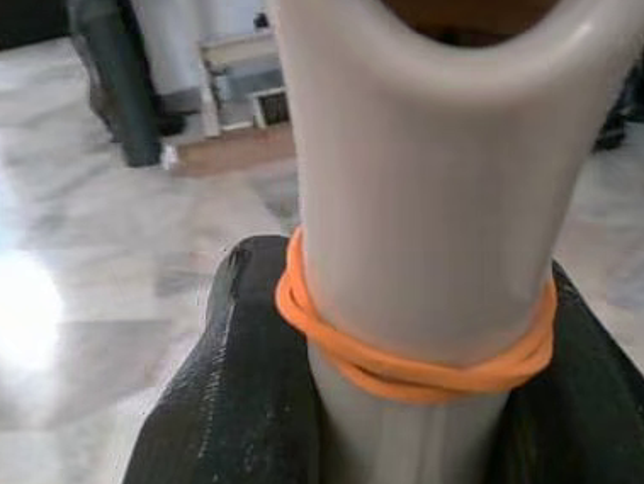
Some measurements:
what is the distance from camera to the spot at pixel column 79, row 423 minus the distance to the spot at pixel column 449, row 382
A. 1147 mm
B. 634 mm
C. 350 mm
A. 1147 mm
What's the camera depth reading for the spot at pixel column 505, row 360?
A. 103 mm
B. 60 mm
B. 60 mm
Distance of the spot at pixel column 371, row 102 from camera < 130 mm?
A. No
B. Yes
B. Yes
